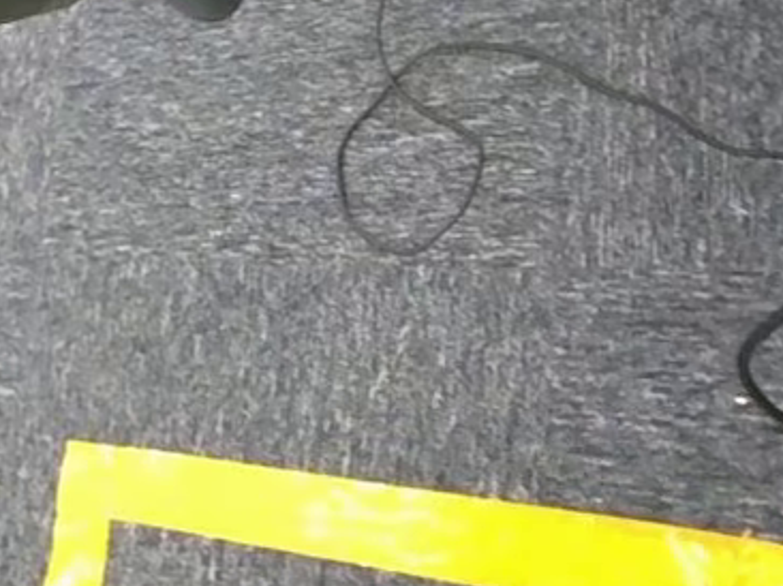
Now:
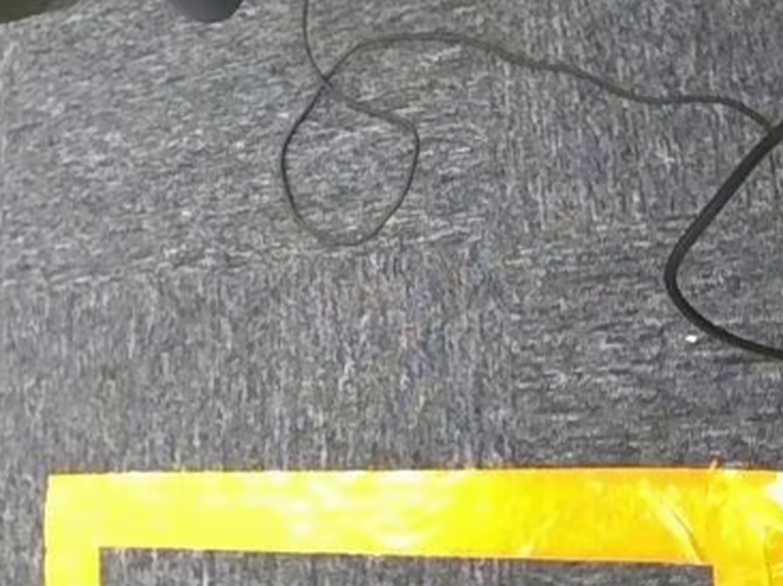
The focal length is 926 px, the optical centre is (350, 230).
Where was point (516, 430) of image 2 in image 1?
[546, 467]
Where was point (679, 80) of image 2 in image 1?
[763, 129]
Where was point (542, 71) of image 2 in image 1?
[620, 101]
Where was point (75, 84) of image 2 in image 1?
[138, 48]
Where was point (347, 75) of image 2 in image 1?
[417, 77]
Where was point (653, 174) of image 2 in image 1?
[723, 224]
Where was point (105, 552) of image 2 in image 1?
[115, 525]
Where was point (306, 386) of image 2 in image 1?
[337, 389]
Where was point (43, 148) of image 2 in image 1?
[99, 109]
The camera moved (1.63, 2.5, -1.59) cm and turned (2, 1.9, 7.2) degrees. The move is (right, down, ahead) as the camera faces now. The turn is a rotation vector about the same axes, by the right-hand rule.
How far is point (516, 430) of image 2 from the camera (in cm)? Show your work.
In image 1: (546, 467)
Lens distortion: small
With the camera's turn undone = (546, 467) rotated by (-2, -1.9, -7.2) degrees = (546, 475)
Parallax in y = 475 - 430 = 45 px
Pixels from centre = 475 - 230 = 245 px
Depth = (focal length × move down - pixels from centre × move ahead) / parallax = (926 × 2.5 - 245 × (-1.59)) / 45 = (2315 - (-389.55)) / 45 = 2704.55 / 45 = 60.1 cm
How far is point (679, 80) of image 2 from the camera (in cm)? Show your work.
In image 1: (763, 129)
Lens distortion: small
With the camera's turn undone = (763, 129) rotated by (-2, -1.9, -7.2) degrees = (712, 115)
Parallax in y = 115 - 80 = 35 px
Pixels from centre = 115 - 230 = -115 px
Depth = (focal length × move down - pixels from centre × move ahead) / parallax = (926 × 2.5 - (-115) × (-1.59)) / 35 = (2315 - 182.85) / 35 = 2132.15 / 35 = 60.9 cm
